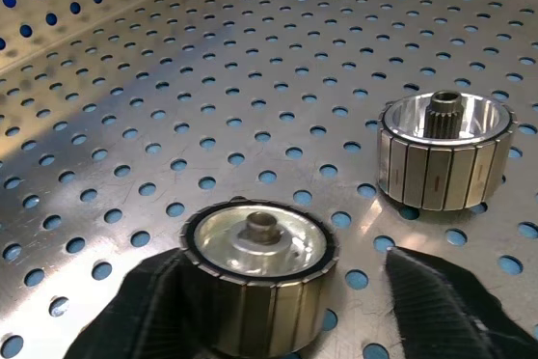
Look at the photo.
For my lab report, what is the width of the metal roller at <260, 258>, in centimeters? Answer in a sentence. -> The span of the metal roller at <260, 258> from edge to edge is 3 cm.
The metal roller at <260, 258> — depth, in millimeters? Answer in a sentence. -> The z-distance from the camera to the metal roller at <260, 258> is 86 mm.
